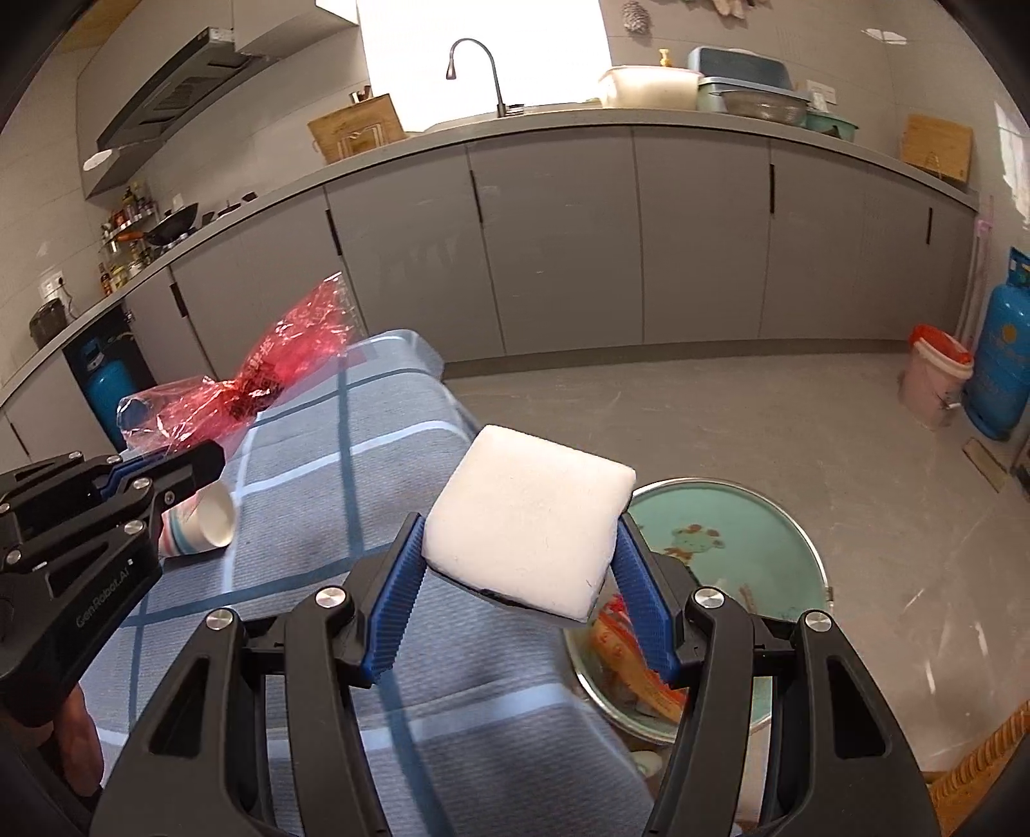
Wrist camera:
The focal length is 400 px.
Q1. From the camera's view, a person staring at the white foam block at pixel [520, 524] hears 'look at the wrapper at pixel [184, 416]'. Which way do they turn, left or right?
A1. left

Q2. If this photo were rotated 90 degrees clockwise, would the wrapper be below or above the white foam block at pixel [520, 524]?
A2. above

